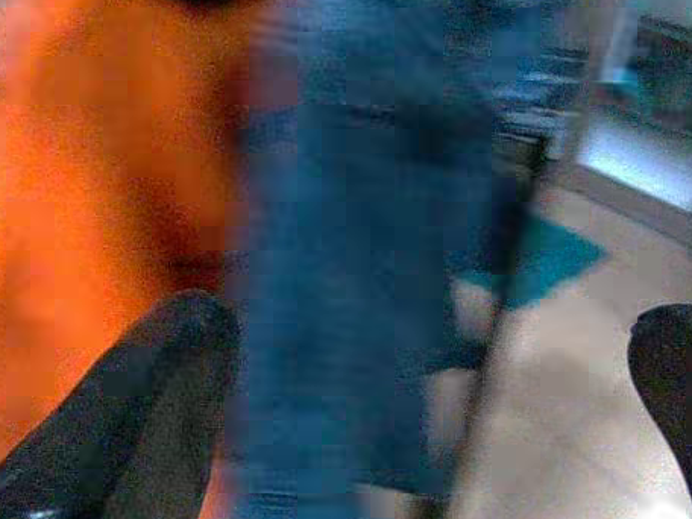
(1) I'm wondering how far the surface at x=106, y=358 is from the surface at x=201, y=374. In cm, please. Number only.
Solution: 1.2
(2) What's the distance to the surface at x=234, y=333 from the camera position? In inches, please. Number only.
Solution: 4.2
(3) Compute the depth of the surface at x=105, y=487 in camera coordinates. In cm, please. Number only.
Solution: 6.1
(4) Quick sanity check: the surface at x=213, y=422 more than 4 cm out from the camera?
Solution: Yes
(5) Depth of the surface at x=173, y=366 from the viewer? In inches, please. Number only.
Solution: 3.1
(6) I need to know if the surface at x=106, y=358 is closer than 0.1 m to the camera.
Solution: Yes
